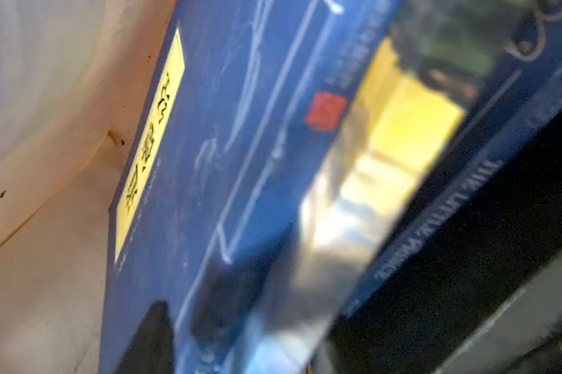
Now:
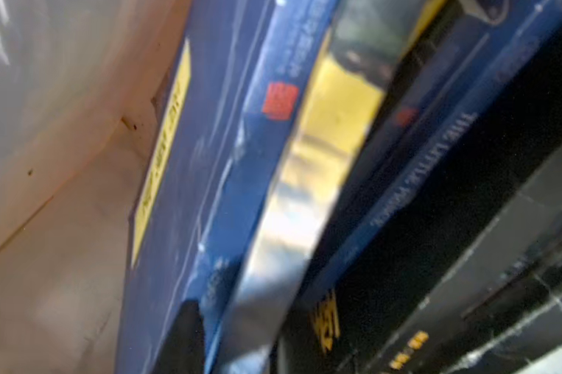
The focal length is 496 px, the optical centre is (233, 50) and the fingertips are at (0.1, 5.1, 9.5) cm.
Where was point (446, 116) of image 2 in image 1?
[467, 163]
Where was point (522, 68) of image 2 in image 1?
[558, 114]
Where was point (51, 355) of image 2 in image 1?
out of view
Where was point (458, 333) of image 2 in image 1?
out of view
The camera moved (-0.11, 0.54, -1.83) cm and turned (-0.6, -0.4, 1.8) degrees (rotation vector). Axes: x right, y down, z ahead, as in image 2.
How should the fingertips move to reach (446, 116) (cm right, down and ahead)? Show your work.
Same point in image 1: (467, 163)
Lens distortion: small
With the camera's turn undone = (467, 163) rotated by (0.6, 0.4, -1.8) degrees = (474, 150)
Parallax in y = 150 − 116 = 34 px
Pixels from centre = 150 − 50 = 100 px
Depth = (focal length × move down − pixels from centre × move ahead) / parallax = (496 × 0.54 − 100 × (-1.83)) / 34 = (267.84 − (-183)) / 34 = 450.84 / 34 = 13.3 cm
Right of the camera = (x − centre x) × depth / focal length = (446 − 233) × 13.3 / 496 = 5.7 cm
Down from the camera = (y − centre y) × depth / focal length = (116 − 50) × 13.3 / 496 = 1.8 cm
Offset = (right, down, depth) − fingertips = (5.7, 1.8, 13.3) − (0.1, 5.1, 9.5) = (5.6, -3.3, 3.8) cm
Between the fingers? no
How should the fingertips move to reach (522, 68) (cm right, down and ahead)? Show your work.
Same point in image 1: (558, 114)
Lens distortion: small
With the camera's turn undone = (558, 114) rotated by (0.6, 0.4, -1.8) degrees = (564, 99)
Parallax in x = 564 − 522 = 42 px
Pixels from centre = 564 − 233 = 331 px
Depth = (focal length × move right − pixels from centre × move ahead) / parallax = (496 × (-0.11) − 331 × (-1.83)) / 42 = (-54.56 − (-605.73)) / 42 = 551.17 / 42 = 13.1 cm
Right of the camera = (x − centre x) × depth / focal length = (522 − 233) × 13.1 / 496 = 7.6 cm
Down from the camera = (y − centre y) × depth / focal length = (68 − 50) × 13.1 / 496 = 0.5 cm
Offset = (right, down, depth) − fingertips = (7.6, 0.5, 13.1) − (0.1, 5.1, 9.5) = (7.5, -4.6, 3.6) cm
Between the fingers? no
